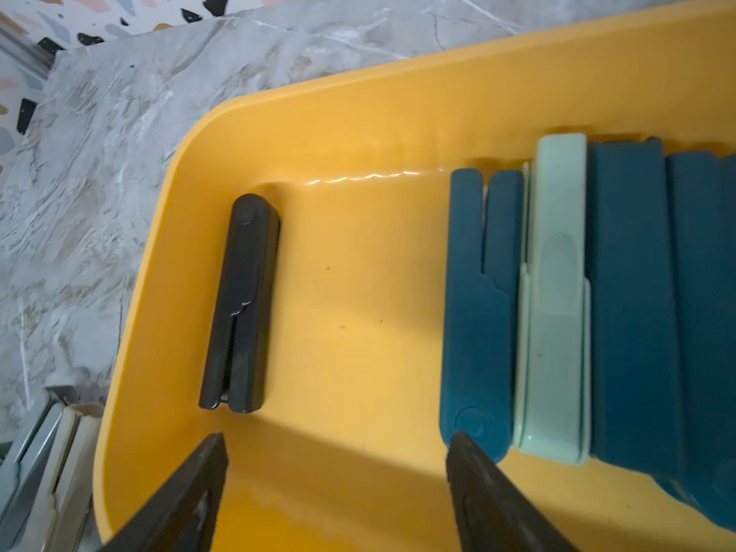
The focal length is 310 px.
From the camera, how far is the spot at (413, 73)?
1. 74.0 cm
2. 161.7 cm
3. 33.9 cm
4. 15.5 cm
4
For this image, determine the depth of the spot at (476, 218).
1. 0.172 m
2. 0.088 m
1
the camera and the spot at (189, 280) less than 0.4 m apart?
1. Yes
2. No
1
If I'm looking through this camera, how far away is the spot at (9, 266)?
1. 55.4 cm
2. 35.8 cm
2
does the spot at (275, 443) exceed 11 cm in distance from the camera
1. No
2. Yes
2
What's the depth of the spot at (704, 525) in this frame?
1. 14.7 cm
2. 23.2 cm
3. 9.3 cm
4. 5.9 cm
1
